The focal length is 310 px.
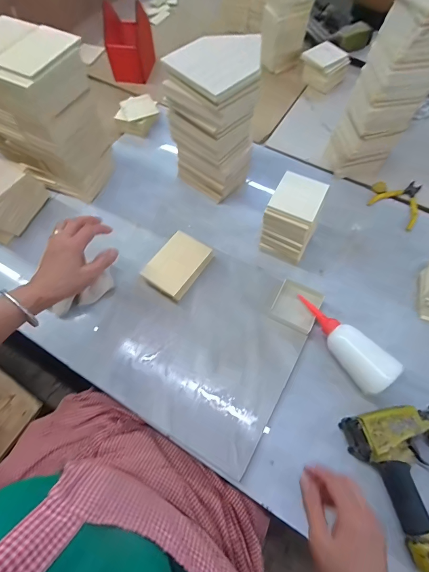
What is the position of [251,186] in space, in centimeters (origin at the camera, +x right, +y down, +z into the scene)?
(7.7, -20.9, 64.1)

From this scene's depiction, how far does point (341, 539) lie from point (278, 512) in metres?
0.126

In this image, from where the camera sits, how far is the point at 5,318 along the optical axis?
0.353 m

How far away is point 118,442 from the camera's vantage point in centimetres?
42.7

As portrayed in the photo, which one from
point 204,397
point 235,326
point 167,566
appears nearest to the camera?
point 167,566

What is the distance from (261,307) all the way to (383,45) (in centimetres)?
46.4

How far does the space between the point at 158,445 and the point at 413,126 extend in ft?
2.864

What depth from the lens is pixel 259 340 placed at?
0.491m

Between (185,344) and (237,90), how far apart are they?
381 mm

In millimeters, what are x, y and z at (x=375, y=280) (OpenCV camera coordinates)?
(289, -10, 549)

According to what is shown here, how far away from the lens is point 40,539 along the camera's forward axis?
0.654ft

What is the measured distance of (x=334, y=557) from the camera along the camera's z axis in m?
0.280

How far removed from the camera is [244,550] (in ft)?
1.332

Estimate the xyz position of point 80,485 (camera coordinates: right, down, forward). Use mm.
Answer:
(-112, 166, 255)

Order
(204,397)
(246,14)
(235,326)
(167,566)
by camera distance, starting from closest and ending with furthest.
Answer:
(167,566) < (204,397) < (235,326) < (246,14)

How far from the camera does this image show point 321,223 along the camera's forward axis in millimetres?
590

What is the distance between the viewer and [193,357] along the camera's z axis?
48.1cm

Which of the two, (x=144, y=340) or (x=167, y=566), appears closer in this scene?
(x=167, y=566)

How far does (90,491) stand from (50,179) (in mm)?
569

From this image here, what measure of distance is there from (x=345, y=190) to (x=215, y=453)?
1.796ft

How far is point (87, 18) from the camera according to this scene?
1.030m

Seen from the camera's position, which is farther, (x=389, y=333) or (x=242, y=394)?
(x=389, y=333)
